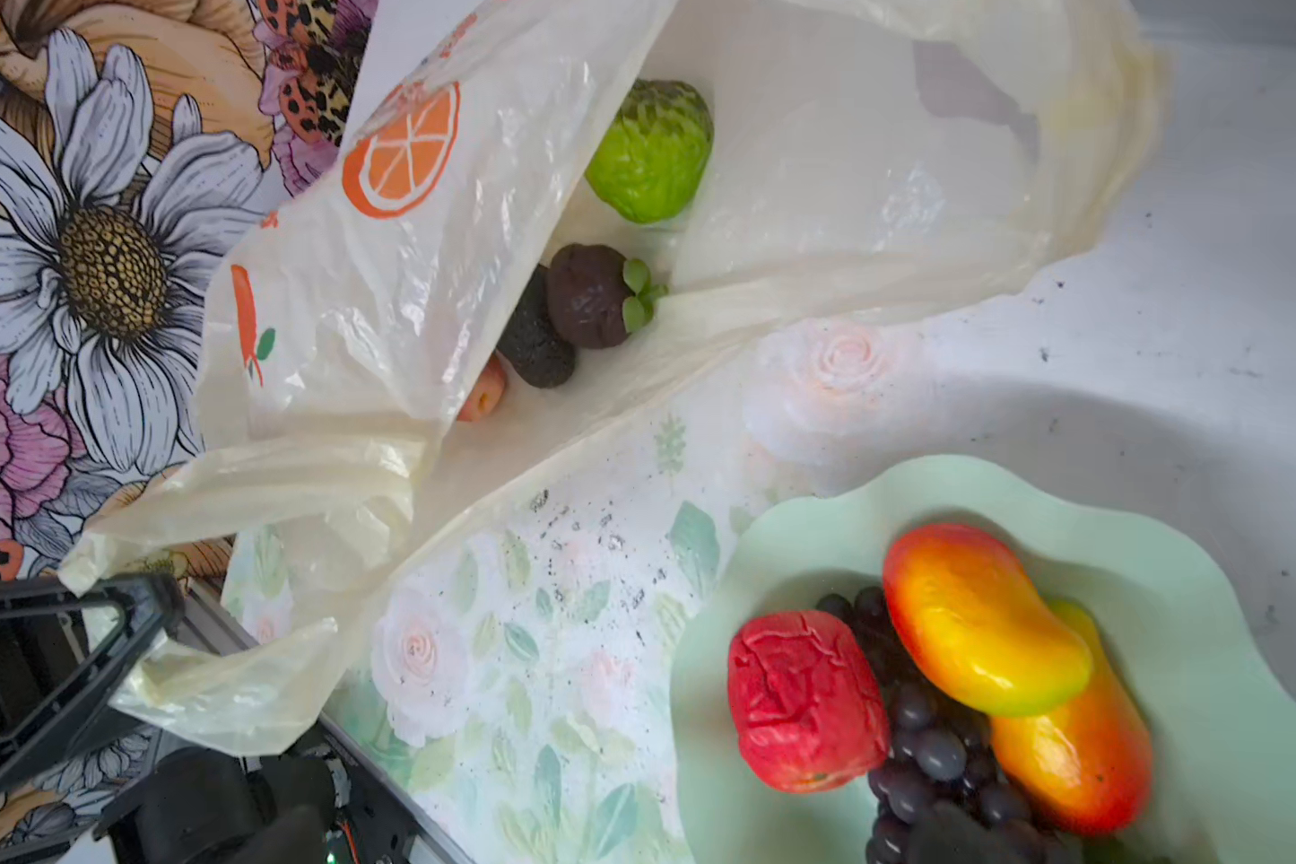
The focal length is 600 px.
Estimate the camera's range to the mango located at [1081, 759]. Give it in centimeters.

22.2cm or so.

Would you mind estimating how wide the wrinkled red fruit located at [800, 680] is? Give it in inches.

Roughly 2.4in.

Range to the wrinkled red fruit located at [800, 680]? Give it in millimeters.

It's roughly 248mm from the lens.

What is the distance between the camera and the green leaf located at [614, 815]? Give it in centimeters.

Approximately 37.5cm.

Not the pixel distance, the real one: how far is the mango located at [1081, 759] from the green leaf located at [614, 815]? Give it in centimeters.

It comes to 24.9cm.

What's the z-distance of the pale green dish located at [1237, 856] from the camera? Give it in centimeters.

Close to 19.9cm.

